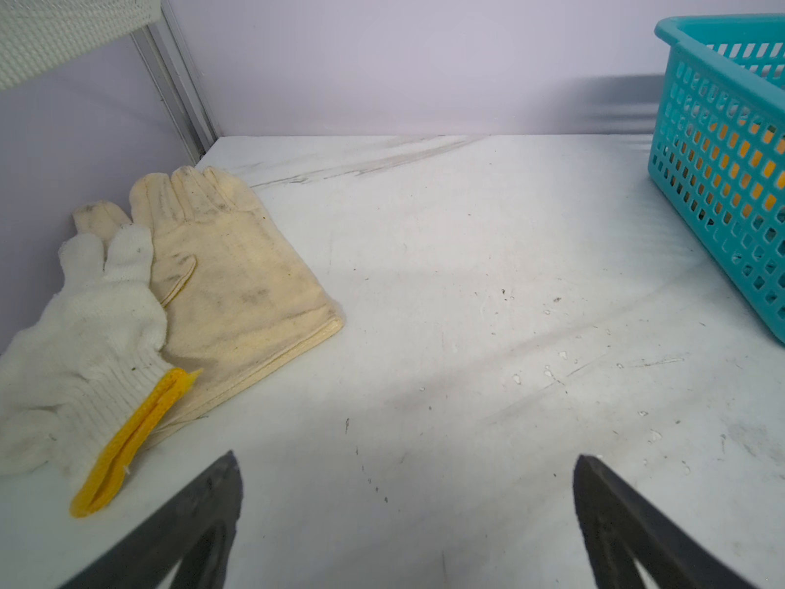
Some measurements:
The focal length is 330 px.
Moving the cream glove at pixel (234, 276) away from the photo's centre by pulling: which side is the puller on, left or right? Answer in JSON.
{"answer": "left"}
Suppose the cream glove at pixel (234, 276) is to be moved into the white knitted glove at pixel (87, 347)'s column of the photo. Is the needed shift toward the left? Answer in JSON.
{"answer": "yes"}
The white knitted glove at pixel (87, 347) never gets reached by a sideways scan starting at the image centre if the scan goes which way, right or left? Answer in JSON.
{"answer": "right"}
